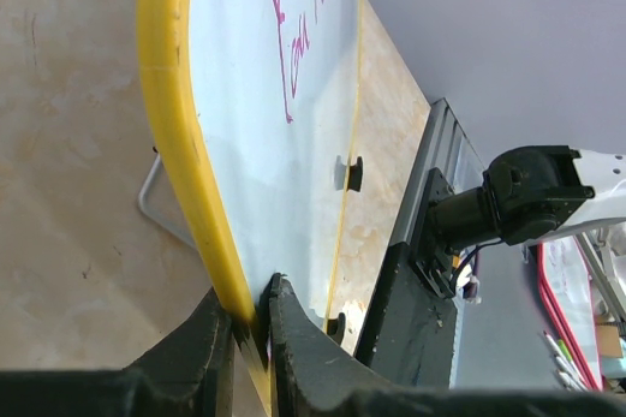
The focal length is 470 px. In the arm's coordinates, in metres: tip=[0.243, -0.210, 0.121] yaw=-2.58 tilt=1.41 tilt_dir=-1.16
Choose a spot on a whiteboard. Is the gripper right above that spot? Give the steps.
Whiteboard: pixel (274, 5)
Where the gripper would land: (94, 351)
Error right in the image ≈ -0.037 m, ignoring height (the point only appears right of the landing spot because of the viewpoint)
Error up in the image ≈ 0.054 m
Image right, in the arm's axes = (cos(yaw), sin(yaw)) = (cos(-2.58), sin(-2.58)) = (-0.846, -0.533)
Image up, in the arm's axes = (-sin(yaw), cos(yaw)) = (0.533, -0.846)
Move = error right * image right + error up * image up = -0.037 * (-0.846, -0.533) + 0.054 * (0.533, -0.846) = (0.060, -0.026) m
Goal = tip + move = (0.243, -0.210) + (0.060, -0.026) = (0.303, -0.236) m
Distance to move = sqrt(0.060^2 + (-0.026)^2) = 0.065 m
Lined up (within 0.02 m)? 0.065 >= 0.02, so no
